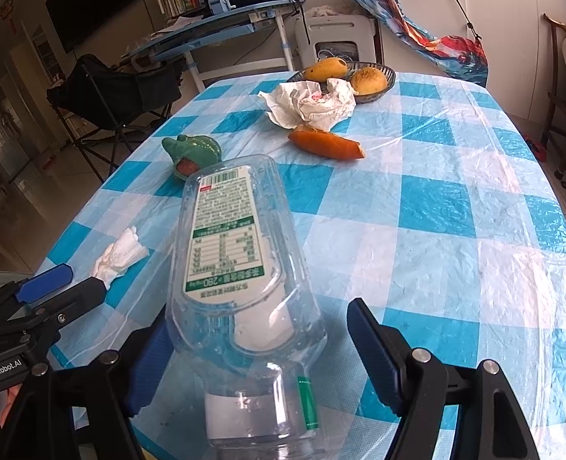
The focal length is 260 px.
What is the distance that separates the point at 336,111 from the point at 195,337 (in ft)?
0.711

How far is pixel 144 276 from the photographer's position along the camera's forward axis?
6.56 inches

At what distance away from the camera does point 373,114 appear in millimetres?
254

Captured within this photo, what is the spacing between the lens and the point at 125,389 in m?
0.057

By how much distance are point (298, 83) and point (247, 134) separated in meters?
0.085

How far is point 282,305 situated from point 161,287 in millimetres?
108

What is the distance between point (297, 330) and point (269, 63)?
1393mm

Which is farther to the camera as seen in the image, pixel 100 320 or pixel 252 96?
pixel 252 96

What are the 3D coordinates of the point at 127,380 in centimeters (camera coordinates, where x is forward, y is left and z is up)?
(6.0, 4.6, -4.5)

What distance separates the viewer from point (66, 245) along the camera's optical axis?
0.213m

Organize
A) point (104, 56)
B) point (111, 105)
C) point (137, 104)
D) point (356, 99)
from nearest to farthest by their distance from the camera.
point (356, 99), point (111, 105), point (137, 104), point (104, 56)

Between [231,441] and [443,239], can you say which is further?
[443,239]

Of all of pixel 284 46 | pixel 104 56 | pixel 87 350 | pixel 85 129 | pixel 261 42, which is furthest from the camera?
pixel 85 129

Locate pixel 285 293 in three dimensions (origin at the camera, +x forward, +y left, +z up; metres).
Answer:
(0.090, -0.001, -0.022)

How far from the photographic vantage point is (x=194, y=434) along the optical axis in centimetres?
9.2

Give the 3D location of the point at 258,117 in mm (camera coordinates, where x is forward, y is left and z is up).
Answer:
(296, 28, 136)

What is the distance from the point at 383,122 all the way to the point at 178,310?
252 mm

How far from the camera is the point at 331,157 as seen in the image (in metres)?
0.208

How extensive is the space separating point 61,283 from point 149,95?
0.972m

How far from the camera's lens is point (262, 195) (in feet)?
0.388

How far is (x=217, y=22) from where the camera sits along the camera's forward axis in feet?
2.691

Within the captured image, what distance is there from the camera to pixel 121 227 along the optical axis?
21.0 cm

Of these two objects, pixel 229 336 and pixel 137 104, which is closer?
pixel 229 336
